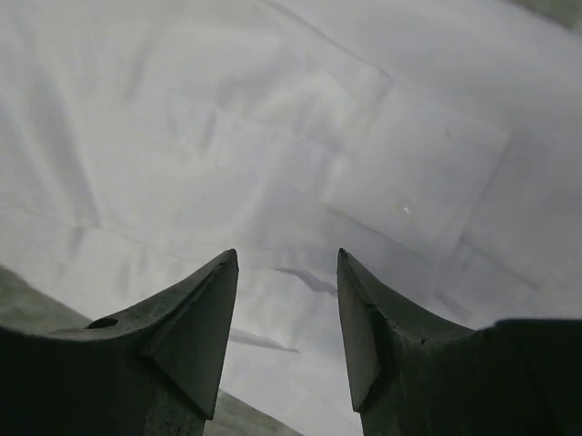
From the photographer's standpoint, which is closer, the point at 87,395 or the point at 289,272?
the point at 87,395

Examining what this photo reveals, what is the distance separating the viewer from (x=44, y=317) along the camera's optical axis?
28.2 centimetres

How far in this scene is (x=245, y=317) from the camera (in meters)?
0.24

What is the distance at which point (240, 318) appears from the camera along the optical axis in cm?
23.7

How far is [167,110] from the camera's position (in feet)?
0.66

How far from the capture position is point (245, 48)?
184 mm

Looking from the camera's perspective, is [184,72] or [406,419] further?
[184,72]

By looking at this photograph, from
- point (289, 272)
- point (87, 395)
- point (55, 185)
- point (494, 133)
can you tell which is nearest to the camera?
point (87, 395)

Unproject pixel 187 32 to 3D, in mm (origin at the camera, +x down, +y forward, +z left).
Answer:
(-99, 190, 59)

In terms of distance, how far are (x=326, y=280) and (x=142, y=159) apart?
135 millimetres

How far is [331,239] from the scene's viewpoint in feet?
0.68

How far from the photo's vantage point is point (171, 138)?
205 mm

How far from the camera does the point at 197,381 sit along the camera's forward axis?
3.70 inches

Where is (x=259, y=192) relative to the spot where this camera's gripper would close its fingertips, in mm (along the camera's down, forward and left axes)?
(-32, 56, 17)

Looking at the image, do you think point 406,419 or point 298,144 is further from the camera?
point 298,144

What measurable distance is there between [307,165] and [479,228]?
0.10 meters

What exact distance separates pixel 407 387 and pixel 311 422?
224 millimetres

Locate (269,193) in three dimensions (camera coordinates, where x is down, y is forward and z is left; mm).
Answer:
(-13, 205, 16)

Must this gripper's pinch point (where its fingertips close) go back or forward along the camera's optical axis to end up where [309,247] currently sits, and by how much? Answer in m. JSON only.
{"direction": "forward", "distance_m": 0.063}

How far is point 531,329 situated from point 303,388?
23.3 cm

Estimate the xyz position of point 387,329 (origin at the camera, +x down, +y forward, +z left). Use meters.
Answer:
(0.023, 0.071, -0.018)

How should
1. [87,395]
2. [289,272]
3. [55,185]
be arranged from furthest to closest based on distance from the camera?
[55,185] > [289,272] > [87,395]

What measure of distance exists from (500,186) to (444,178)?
2.8 centimetres

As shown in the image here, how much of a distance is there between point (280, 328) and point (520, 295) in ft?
0.46

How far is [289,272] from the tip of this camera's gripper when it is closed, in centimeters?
7.2

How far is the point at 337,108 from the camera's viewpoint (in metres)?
0.18

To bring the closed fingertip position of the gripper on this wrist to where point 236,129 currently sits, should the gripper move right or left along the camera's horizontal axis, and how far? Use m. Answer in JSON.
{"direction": "left", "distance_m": 0.028}
